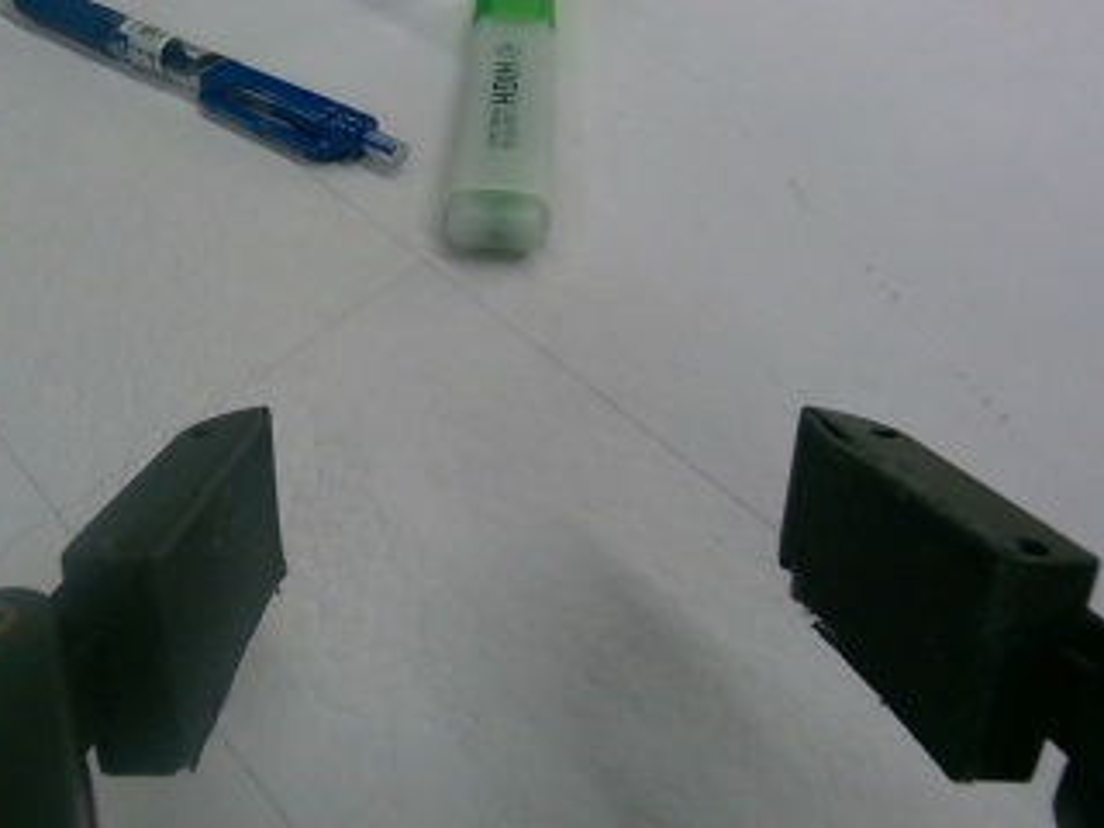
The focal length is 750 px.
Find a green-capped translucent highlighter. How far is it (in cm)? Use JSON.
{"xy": [498, 198], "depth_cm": 16.5}
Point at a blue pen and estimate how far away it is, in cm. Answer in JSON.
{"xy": [294, 119], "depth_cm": 19.0}
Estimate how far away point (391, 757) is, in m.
0.12
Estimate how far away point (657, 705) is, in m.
0.12
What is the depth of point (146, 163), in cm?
19.0
